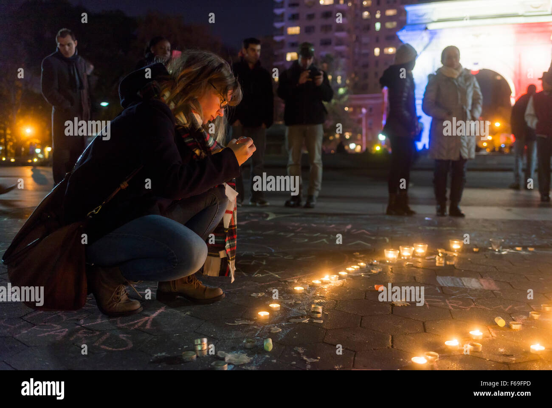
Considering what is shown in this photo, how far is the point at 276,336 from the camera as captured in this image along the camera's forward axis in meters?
2.51

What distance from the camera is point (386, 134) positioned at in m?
6.84

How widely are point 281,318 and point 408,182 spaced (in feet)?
15.2

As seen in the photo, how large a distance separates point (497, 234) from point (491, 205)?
284 cm

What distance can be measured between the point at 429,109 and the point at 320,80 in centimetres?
161

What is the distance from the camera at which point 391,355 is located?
227cm

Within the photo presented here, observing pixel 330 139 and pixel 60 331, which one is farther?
pixel 330 139

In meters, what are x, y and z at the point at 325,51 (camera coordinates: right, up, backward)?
(7.79, 24.24, -79.44)

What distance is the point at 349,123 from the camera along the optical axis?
5466cm

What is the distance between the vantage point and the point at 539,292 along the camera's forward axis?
3.34 meters

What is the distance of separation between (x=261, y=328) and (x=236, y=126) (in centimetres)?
523

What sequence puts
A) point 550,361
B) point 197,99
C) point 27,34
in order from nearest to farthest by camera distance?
point 550,361
point 197,99
point 27,34

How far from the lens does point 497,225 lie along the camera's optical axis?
6074 millimetres

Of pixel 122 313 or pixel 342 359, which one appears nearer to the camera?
pixel 342 359

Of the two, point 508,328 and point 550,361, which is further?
point 508,328

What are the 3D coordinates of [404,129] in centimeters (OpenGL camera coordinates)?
(174, 101, -675)

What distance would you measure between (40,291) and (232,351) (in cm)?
95

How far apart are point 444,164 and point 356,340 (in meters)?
4.81

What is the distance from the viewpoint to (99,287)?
8.66ft

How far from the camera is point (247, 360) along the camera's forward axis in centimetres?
220

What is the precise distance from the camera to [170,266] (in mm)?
2598

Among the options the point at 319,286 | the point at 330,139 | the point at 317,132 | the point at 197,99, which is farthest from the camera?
the point at 330,139

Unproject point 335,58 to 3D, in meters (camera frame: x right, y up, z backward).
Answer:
(6.42, 15.69, -53.81)
